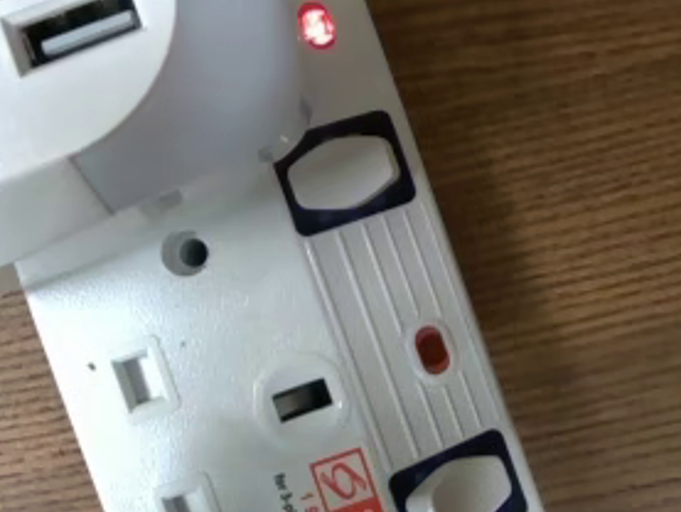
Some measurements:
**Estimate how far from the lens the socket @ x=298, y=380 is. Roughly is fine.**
Roughly 121 millimeters.

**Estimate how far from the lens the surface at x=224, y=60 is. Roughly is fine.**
Roughly 91 millimeters.

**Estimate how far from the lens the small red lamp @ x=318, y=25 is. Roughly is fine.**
Roughly 120 millimeters.

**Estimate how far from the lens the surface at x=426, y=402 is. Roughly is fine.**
Roughly 122 millimeters.

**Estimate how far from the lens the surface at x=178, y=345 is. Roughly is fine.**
Roughly 122 millimeters.

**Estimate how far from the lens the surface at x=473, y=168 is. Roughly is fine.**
Roughly 145 millimeters.

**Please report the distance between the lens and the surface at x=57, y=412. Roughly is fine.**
Roughly 149 millimeters.

